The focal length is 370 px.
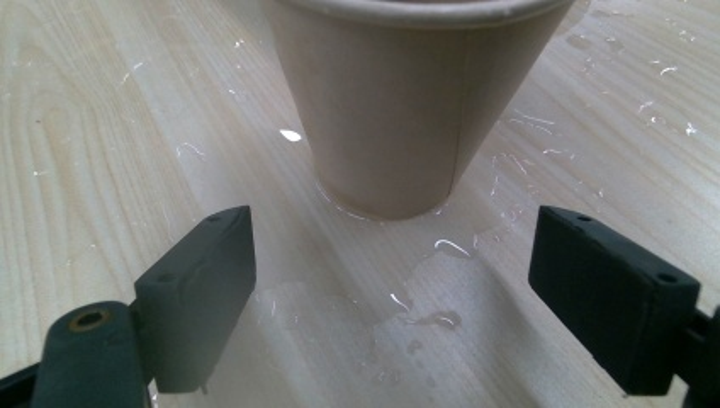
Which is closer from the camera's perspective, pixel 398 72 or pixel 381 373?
pixel 398 72

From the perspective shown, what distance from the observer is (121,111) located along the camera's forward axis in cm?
15.5

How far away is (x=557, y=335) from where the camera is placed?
11.0 centimetres

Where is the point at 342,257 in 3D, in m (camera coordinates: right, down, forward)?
(-0.006, 0.018, 0.123)

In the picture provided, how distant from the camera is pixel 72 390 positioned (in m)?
0.046

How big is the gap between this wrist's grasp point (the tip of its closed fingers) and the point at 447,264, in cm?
2.6

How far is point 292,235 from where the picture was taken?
0.127m

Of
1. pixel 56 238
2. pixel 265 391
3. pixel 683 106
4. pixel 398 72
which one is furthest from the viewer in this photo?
pixel 683 106

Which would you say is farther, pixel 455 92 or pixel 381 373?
pixel 381 373

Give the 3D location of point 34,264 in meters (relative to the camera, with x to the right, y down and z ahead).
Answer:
(-0.108, 0.020, 0.122)

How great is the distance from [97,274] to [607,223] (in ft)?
0.568

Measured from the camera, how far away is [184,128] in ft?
0.493

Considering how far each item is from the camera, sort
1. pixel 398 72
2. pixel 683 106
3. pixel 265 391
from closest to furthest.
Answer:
pixel 398 72 < pixel 265 391 < pixel 683 106

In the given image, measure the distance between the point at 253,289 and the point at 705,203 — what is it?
16.0cm

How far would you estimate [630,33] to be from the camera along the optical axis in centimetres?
17.8

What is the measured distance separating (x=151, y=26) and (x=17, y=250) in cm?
12.1

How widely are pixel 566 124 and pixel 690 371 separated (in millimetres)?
112

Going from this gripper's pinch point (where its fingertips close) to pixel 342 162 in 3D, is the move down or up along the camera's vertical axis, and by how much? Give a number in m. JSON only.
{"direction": "up", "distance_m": 0.018}

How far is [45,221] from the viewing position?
0.424 feet

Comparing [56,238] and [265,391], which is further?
[56,238]

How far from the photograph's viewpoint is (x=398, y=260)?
122 millimetres

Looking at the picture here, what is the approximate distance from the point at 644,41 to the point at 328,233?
178mm

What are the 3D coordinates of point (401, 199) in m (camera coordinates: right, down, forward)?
(0.013, -0.001, 0.115)

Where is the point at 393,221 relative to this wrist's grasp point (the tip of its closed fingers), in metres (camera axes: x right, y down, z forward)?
(0.003, 0.000, 0.017)

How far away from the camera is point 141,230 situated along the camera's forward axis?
128mm

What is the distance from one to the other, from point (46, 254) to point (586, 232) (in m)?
0.160

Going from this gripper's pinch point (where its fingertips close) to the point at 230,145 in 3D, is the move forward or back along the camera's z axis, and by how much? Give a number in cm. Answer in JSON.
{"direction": "forward", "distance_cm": 3.4}
